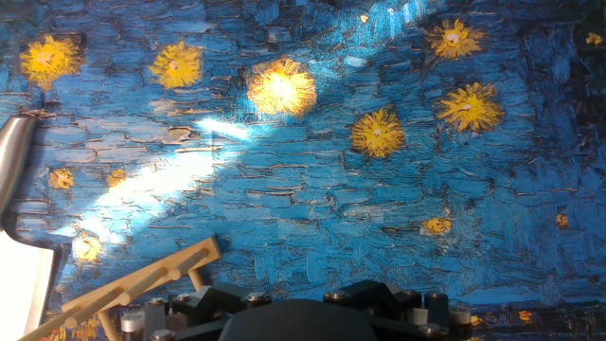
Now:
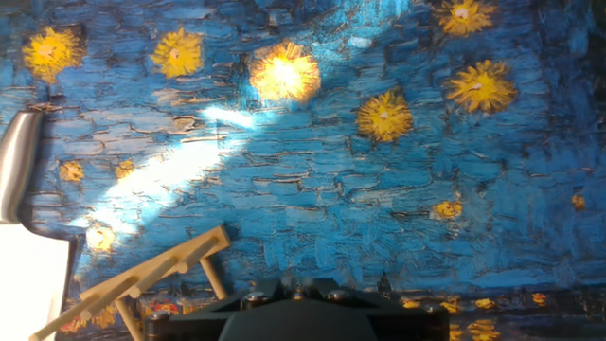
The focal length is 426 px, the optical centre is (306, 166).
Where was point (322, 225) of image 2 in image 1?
[314, 239]
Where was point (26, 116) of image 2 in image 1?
[19, 121]
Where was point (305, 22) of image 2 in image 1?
[303, 40]
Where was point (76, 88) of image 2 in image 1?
[71, 96]
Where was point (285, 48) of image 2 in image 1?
[283, 64]
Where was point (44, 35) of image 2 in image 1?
[42, 42]
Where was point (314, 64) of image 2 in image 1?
[311, 81]
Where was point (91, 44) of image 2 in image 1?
[90, 53]
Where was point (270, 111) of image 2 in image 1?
[266, 124]
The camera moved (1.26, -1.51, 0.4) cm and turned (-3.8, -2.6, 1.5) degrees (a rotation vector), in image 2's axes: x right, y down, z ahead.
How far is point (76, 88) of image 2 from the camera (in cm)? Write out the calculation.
Same point in image 1: (71, 96)
Lens distortion: small
Without the rotation = (71, 96) rotated by (3.8, 2.6, -1.5) degrees = (91, 75)
Disparity in x = 91 - 76 = 15 px
Pixels from centre = 91 - 306 = -215 px
Depth = (focal length × move right - pixels from centre × move ahead) / disparity = (426 × 1.26 - (-215) × 0.4) / 15 = (536.76 - (-86)) / 15 = 622.76 / 15 = 41.5 cm
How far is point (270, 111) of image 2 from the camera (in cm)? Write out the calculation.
Same point in image 1: (266, 124)
Lens distortion: small
Without the rotation = (266, 124) rotated by (3.8, 2.6, -1.5) degrees = (284, 96)
Disparity in y = 96 - 111 = -15 px
Pixels from centre = 96 - 166 = -70 px
Depth = (focal length × move down - pixels from centre × move ahead) / disparity = (426 × (-1.51) - (-70) × 0.4) / (-15) = (-643.26 - (-28)) / (-15) = -615.26 / (-15) = 41.0 cm
